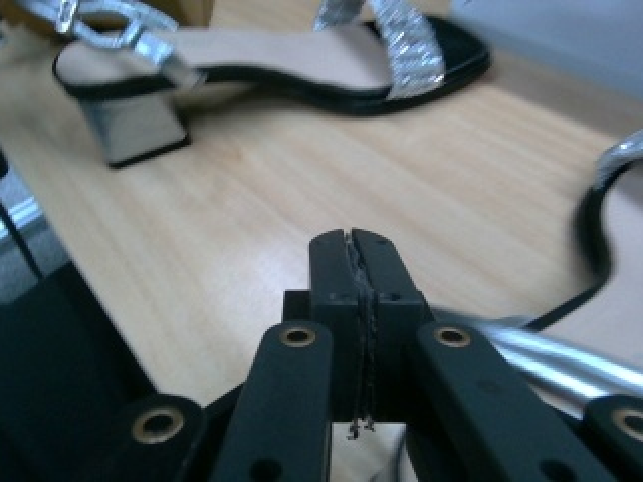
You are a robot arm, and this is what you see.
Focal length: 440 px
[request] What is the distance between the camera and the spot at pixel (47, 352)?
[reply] 9.7 inches.
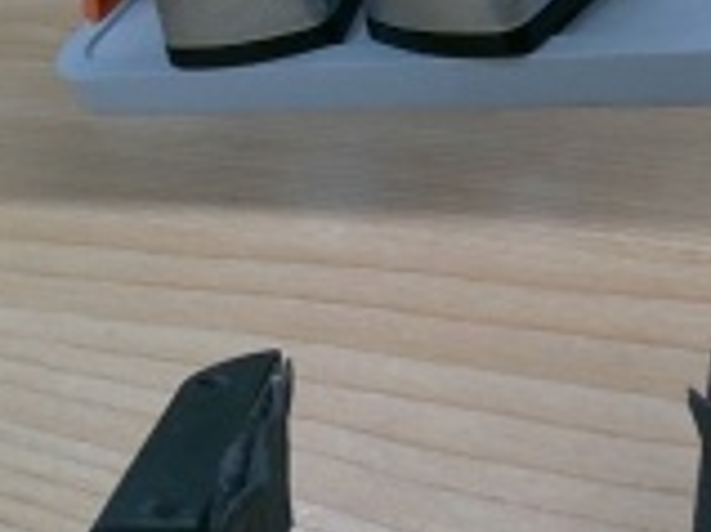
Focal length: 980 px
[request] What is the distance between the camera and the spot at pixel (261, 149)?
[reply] 10.0 inches.
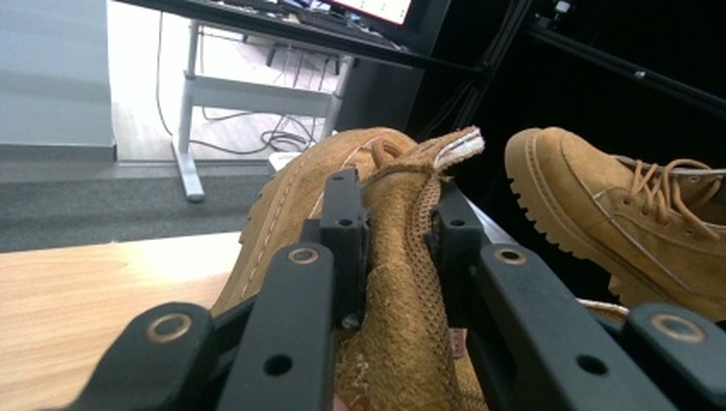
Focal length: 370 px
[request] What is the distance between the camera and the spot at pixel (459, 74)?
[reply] 57.6 inches.
